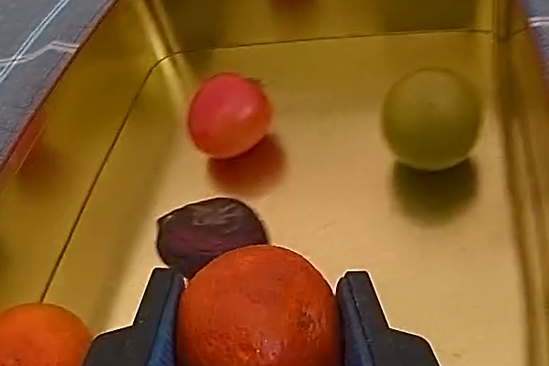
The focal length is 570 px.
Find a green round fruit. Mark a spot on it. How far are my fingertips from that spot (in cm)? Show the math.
Where the fingertips would meet: pixel (253, 285), depth ~ 13.1 cm
Green round fruit: pixel (429, 110), depth ~ 18.1 cm
Ahead = object depth - fingertip depth = 18.1 - 13.1 = 5.0 cm
Right of the fingertips ~ 5.8 cm
Down from the fingertips ~ -4.4 cm
Straight-line distance = sqrt(ahead**2 + right**2 + down**2) = sqrt(5.0**2 + 5.8**2 + (-4.4)**2) = 8.8 cm
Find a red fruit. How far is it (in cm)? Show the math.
Position in the image: (230, 115)
Opposite edges: (189, 133), (266, 95)
Span in pixels = sqrt((266 - 189)**2 + (133 - 95)**2) = 86 px
Real span ~ 3.3 cm
Distance = focal length * real span / span in pixels = 570 * 3.3 / 86 = 21.9 cm
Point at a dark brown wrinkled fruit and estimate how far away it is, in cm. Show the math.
Position in the image: (199, 231)
Opposite edges: (159, 254), (253, 211)
Span in pixels = sqrt((253 - 159)**2 + (254 - 211)**2) = 103 px
Real span ~ 3.3 cm
Distance = focal length * real span / span in pixels = 570 * 3.3 / 103 = 18.3 cm
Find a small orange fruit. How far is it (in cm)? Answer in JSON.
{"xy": [36, 343], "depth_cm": 14.7}
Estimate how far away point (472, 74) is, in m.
0.23
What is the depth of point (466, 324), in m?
0.15
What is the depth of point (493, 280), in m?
0.16
